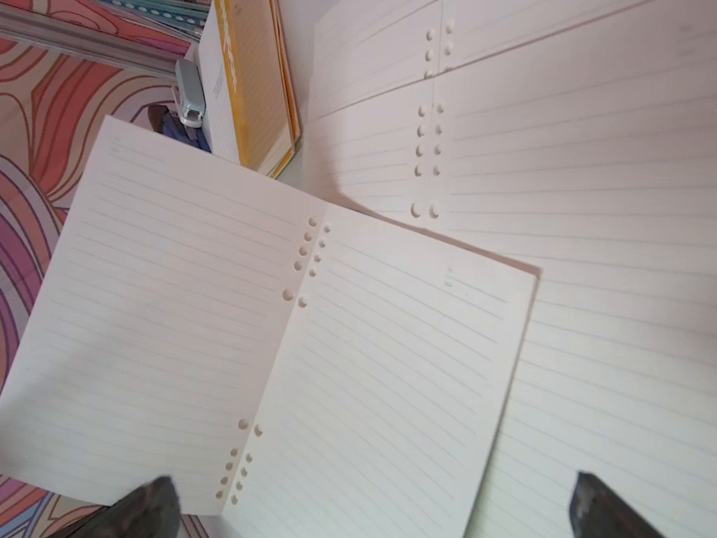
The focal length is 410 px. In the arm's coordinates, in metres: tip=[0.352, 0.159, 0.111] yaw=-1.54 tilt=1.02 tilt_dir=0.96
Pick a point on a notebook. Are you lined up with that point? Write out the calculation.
Notebook: at (265, 348)
Going straight down, the gripper lands at: (585, 424)
Error right in the picture: about -0.203 m
Error up in the picture: about 0.011 m
Picture right, in the arm's axes = (cos(yaw), sin(yaw)) = (cos(-1.54), sin(-1.54)) = (0.031, -1.000)
Picture up, in the arm's axes = (-sin(yaw), cos(yaw)) = (1.000, 0.031)
Move = error right * picture right + error up * picture up = -0.203 * (0.031, -1.000) + 0.011 * (1.000, 0.031) = (0.005, 0.203) m
Target = tip + move = (0.352, 0.159) + (0.005, 0.203) = (0.357, 0.362) m
Length of the move = sqrt(0.005^2 + 0.203^2) = 0.203 m
Lined up (within 0.02 m)? 0.203 >= 0.02, so no
